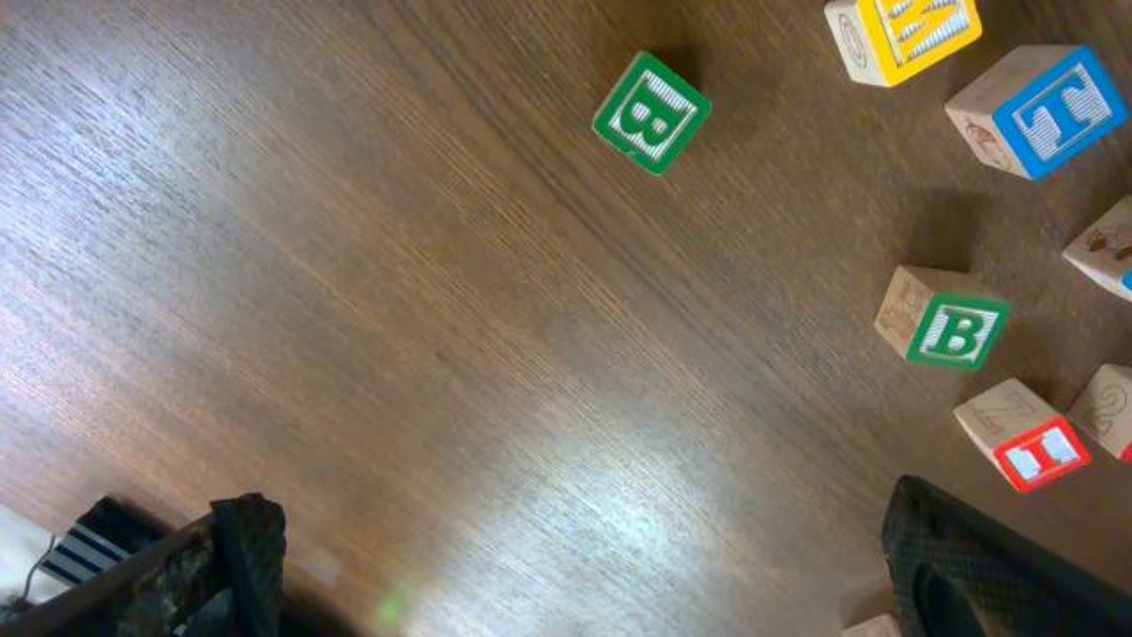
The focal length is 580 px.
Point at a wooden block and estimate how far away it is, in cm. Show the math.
Position in the image: (1039, 107)
Opposite edges: (1003, 59), (1071, 157)
Span in the image = √((1071 - 1003)² + (157 - 59)²) = 119 px
Actual span ≈ 4.0 cm
Distance from the camera = focal length × actual span / span in the image = 580 × 4.0 / 119 = 19.5 cm
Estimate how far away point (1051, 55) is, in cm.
18.2
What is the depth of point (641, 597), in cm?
33.8
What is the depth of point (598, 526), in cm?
31.6
